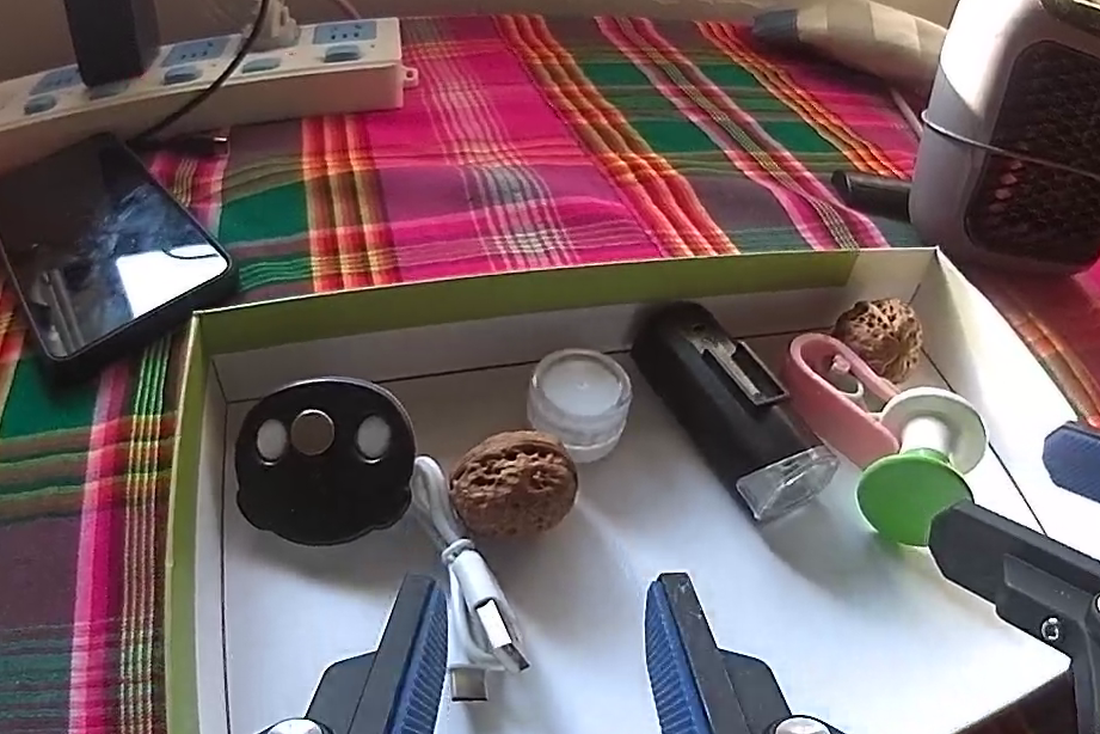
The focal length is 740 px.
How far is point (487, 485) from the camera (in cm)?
16.8
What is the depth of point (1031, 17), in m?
0.20
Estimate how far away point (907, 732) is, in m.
0.15
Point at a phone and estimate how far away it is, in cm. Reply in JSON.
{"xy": [110, 249], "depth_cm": 23.6}
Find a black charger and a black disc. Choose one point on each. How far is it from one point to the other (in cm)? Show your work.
Black charger: at (111, 17), depth ≈ 27.9 cm
Black disc: at (325, 458), depth ≈ 17.2 cm
Gap across the image ≈ 26.0 cm
Depth gap = 27.9 - 17.2 = 10.7 cm
Total distance = sqrt(gap across the image^2 + depth gap^2) = sqrt(26.0^2 + 10.7^2) = 28.1 cm
